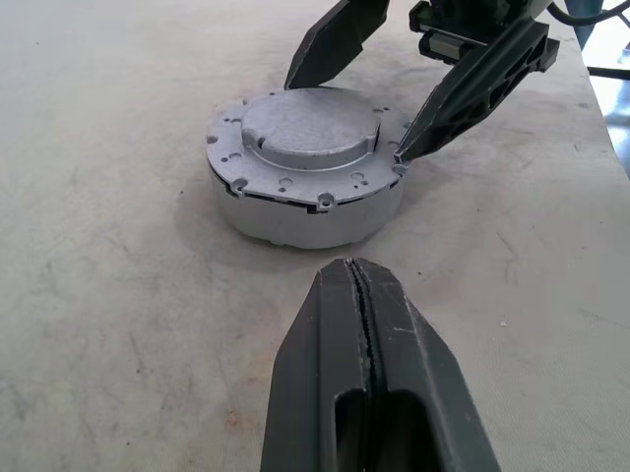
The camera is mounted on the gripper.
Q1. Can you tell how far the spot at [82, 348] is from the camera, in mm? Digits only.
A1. 128

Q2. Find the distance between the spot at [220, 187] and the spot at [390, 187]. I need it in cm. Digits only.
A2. 6.6

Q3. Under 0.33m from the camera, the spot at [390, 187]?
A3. yes

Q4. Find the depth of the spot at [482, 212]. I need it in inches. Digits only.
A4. 6.9

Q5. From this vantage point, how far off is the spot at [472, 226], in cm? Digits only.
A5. 16.9

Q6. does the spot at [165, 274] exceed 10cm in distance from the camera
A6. yes

